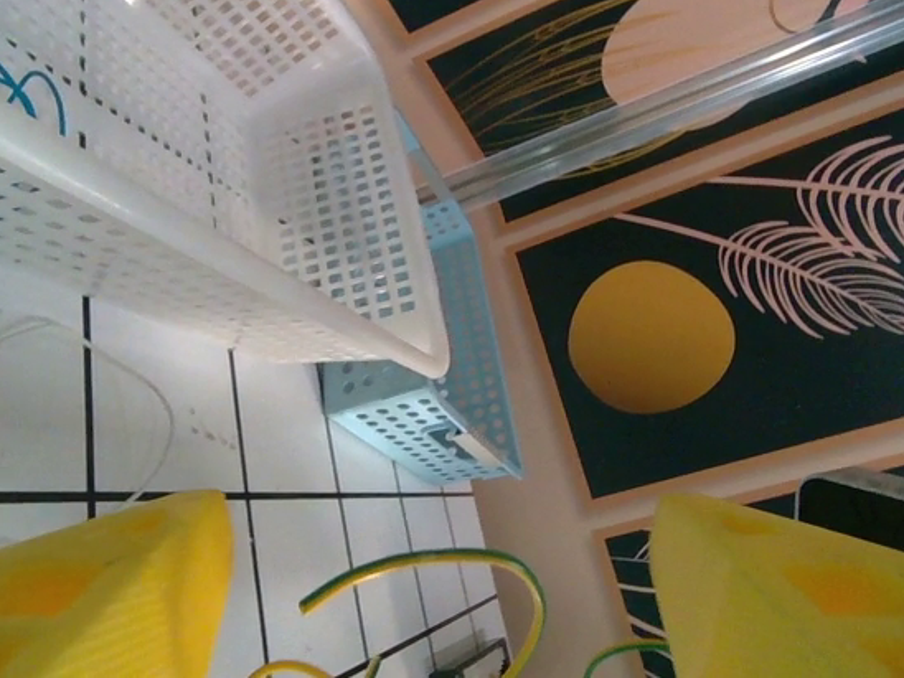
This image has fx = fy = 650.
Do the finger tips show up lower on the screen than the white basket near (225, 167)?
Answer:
Yes.
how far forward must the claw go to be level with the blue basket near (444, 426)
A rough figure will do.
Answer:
30 centimetres.
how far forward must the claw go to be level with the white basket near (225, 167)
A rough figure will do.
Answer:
35 centimetres.
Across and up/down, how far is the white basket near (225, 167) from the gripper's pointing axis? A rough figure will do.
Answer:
Left: 14 centimetres and down: 5 centimetres.
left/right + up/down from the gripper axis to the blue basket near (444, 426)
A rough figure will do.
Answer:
Right: 1 centimetre and down: 22 centimetres.
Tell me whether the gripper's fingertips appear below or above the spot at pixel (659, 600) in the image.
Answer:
In the image, the gripper's fingertips are above the spot at pixel (659, 600).
